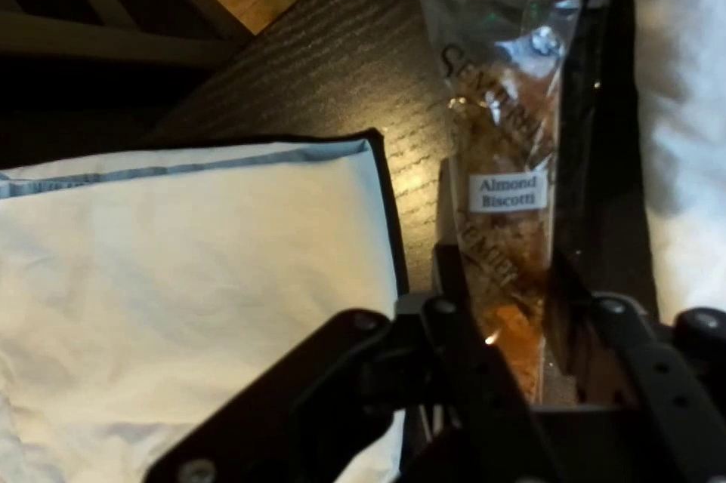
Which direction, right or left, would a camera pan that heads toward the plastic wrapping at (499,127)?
right
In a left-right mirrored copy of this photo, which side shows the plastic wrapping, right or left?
left
